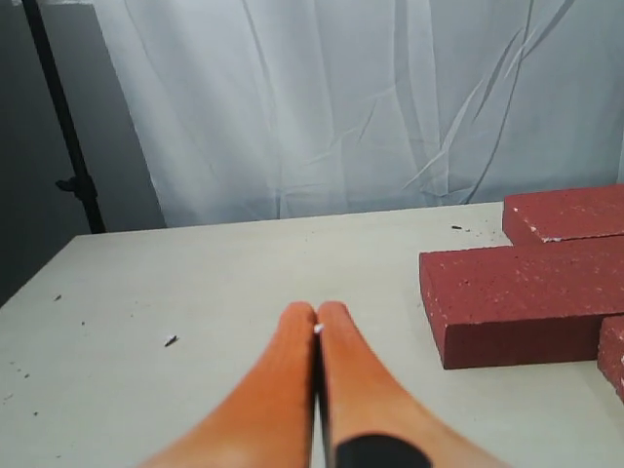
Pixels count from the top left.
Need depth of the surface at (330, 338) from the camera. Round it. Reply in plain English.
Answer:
Approximately 9 cm.
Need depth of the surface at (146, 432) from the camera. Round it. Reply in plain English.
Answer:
Approximately 39 cm.
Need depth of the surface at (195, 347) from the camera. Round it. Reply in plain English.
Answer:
Approximately 48 cm.
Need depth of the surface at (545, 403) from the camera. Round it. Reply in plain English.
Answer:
Approximately 38 cm.
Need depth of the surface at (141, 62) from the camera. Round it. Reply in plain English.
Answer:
Approximately 69 cm.
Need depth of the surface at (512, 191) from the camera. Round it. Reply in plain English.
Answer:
Approximately 74 cm.
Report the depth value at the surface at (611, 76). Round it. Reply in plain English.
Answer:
Somewhere near 66 cm.
